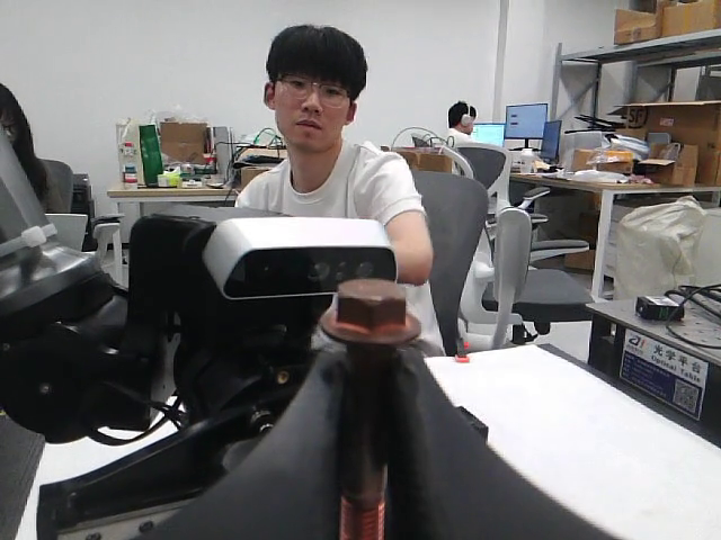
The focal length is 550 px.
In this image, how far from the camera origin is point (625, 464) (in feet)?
1.623

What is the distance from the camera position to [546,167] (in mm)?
3772

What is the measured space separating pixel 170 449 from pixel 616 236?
11.133ft

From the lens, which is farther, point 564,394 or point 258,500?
point 564,394

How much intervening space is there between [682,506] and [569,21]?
16.766 feet

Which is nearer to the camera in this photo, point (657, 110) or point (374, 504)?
point (374, 504)

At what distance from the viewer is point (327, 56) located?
0.821 metres

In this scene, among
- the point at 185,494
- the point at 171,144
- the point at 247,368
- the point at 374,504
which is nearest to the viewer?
the point at 374,504

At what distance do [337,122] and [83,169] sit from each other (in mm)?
3365

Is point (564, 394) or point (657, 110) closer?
point (564, 394)

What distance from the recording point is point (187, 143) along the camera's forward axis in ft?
11.123

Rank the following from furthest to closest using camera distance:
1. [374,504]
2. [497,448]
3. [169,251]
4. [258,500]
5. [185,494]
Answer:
[497,448], [169,251], [185,494], [374,504], [258,500]

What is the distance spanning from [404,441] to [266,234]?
0.392 ft

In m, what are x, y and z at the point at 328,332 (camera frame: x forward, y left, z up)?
(0.106, 0.007, -0.017)

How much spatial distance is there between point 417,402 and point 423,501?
1.8 cm

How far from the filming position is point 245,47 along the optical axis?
12.769 ft

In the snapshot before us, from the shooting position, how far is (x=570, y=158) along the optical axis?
351.4 centimetres

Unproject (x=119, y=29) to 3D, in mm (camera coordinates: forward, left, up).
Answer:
(3597, 1610, 1403)

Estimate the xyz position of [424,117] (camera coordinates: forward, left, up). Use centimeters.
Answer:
(452.1, -48.1, 104.8)

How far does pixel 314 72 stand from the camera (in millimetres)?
829

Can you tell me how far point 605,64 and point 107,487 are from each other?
5683 millimetres

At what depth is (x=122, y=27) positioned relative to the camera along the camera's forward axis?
3599mm

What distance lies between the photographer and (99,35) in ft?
11.681
